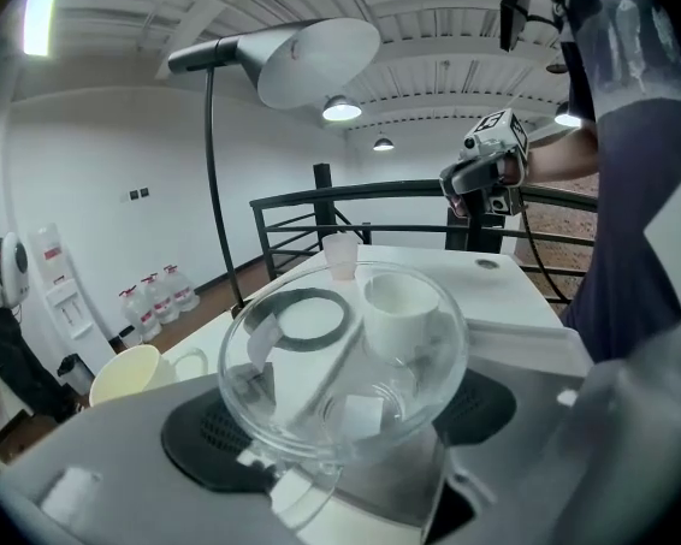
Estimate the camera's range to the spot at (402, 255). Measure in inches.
It's about 20.7 inches away.

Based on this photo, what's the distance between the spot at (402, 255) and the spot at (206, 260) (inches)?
approx 94.9 inches

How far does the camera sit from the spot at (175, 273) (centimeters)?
159.3 centimeters.

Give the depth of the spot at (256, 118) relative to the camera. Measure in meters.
Roughly 2.109 meters.

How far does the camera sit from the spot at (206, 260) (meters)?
Maybe 2.012 meters.

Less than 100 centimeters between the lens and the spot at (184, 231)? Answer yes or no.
No

